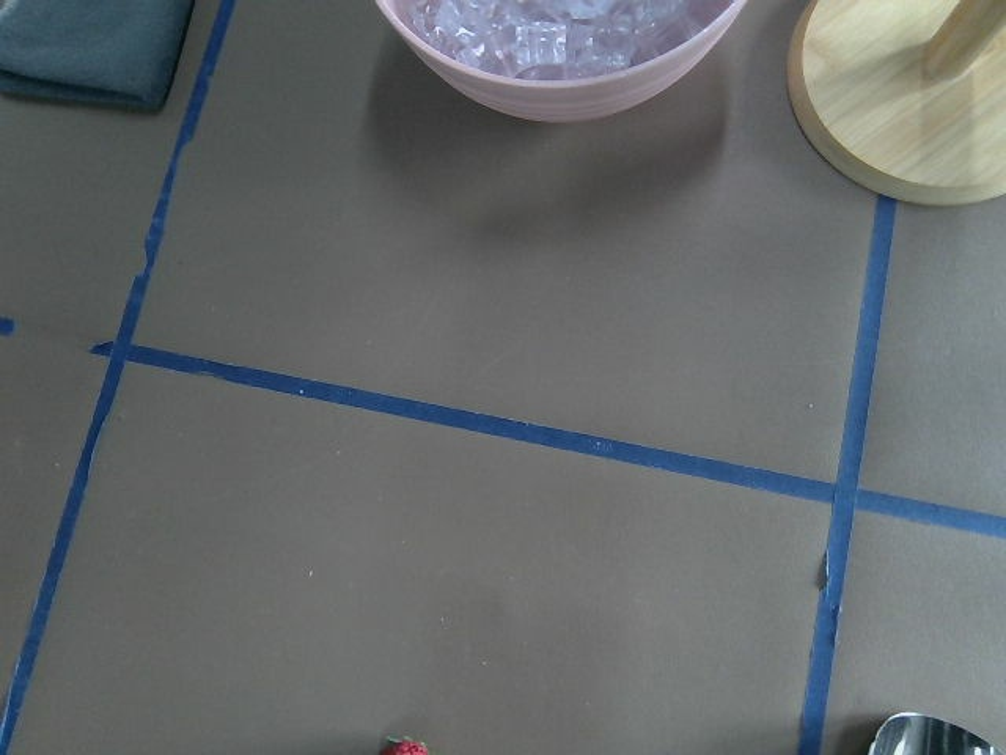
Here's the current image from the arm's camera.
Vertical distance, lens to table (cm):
37.9
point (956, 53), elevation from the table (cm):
3.0
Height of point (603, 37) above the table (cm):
5.5
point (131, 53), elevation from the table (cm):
1.6
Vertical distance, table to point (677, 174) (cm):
0.0
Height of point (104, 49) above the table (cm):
1.5
